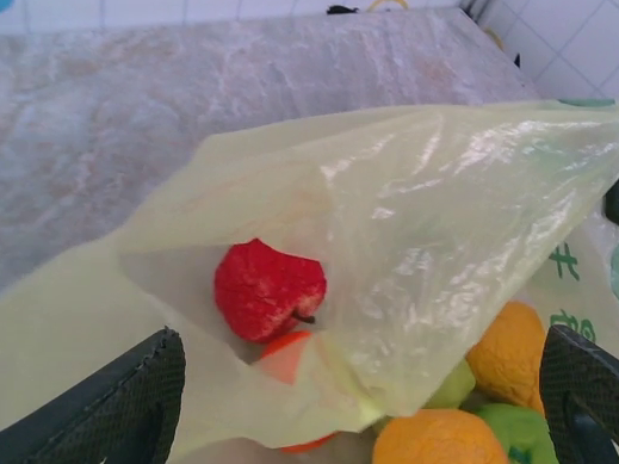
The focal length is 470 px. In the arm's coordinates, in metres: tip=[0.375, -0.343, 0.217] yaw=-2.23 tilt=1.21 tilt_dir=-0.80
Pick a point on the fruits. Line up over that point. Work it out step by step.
Fruits: pixel (268, 288)
Spot straight below the gripper: below the picture
Offset right in the picture ≈ 0.001 m
Offset up in the picture ≈ 0.095 m
Picture right, in the arm's axes = (cos(yaw), sin(yaw)) = (cos(-2.23), sin(-2.23)) = (-0.612, -0.790)
Picture up, in the arm's axes = (-sin(yaw), cos(yaw)) = (0.790, -0.612)
Move = offset right * picture right + offset up * picture up = 0.001 * (-0.612, -0.790) + 0.095 * (0.790, -0.612) = (0.074, -0.059) m
Target = tip + move = (0.375, -0.343) + (0.074, -0.059) = (0.449, -0.402) m
Length of the move = sqrt(0.074^2 + (-0.059)^2) = 0.095 m
Lined up to begin with (within 0.02 m)? 0.095 >= 0.02, so no
